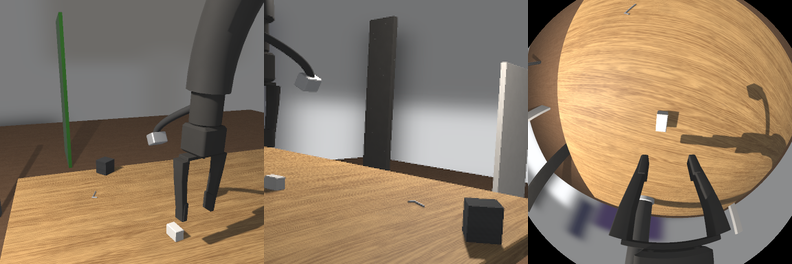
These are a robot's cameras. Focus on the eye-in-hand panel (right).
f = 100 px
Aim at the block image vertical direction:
up
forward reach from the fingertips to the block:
2 inches
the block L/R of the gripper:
left
